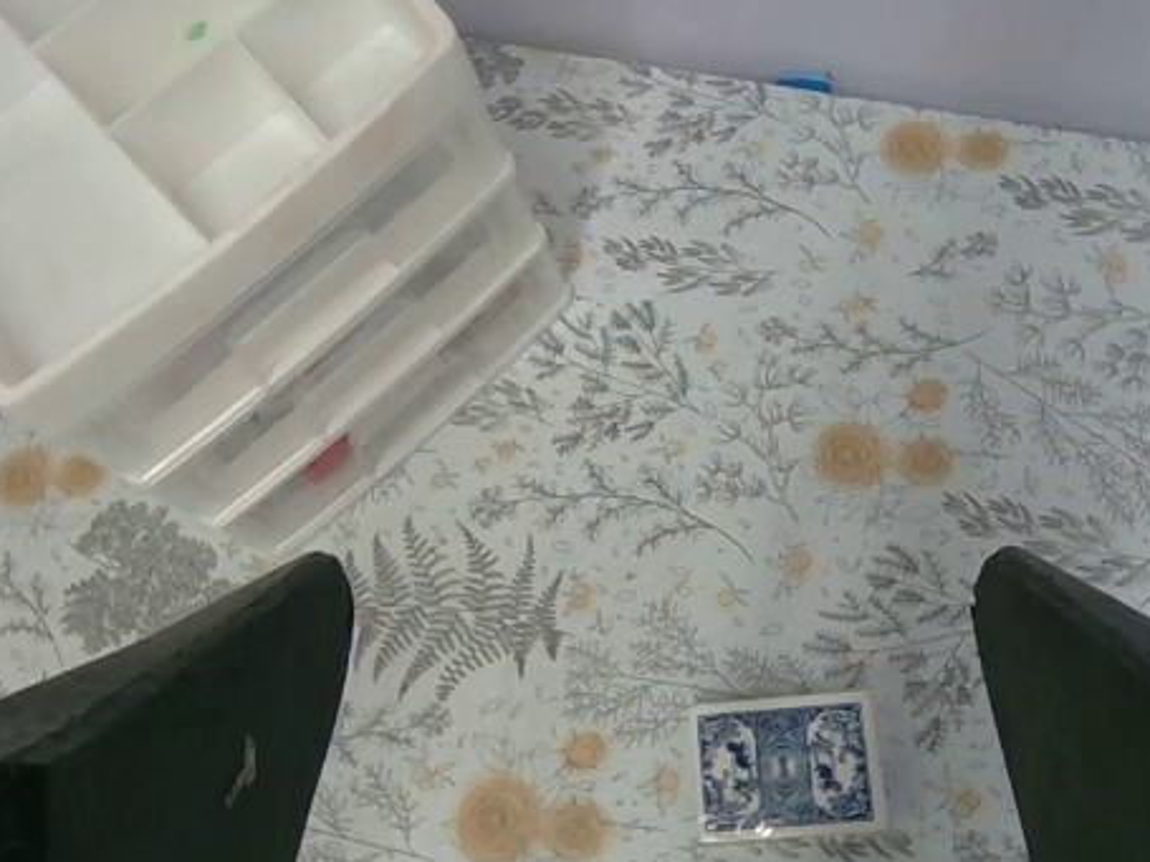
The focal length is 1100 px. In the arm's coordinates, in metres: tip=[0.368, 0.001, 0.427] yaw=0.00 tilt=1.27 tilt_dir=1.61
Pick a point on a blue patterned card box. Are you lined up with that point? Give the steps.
Blue patterned card box: at (787, 764)
Where the gripper would land, going straight down: (782, 796)
Error right in the picture ~ 0.003 m
Error up in the picture ~ 0.015 m
Picture right, in the arm's axes = (cos(yaw), sin(yaw)) = (cos(0.00), sin(0.00)) = (1.000, 0.000)
Picture up, in the arm's axes = (-sin(yaw), cos(yaw)) = (0.000, 1.000)
Move = error right * picture right + error up * picture up = 0.003 * (1.000, 0.000) + 0.015 * (0.000, 1.000) = (0.003, 0.015) m
Goal = tip + move = (0.368, 0.001) + (0.003, 0.015) = (0.371, 0.016) m
Distance to move = sqrt(0.003**2 + 0.015**2) = 0.015 m
Lined up (within 0.02 m)? 0.015 < 0.02, so yes
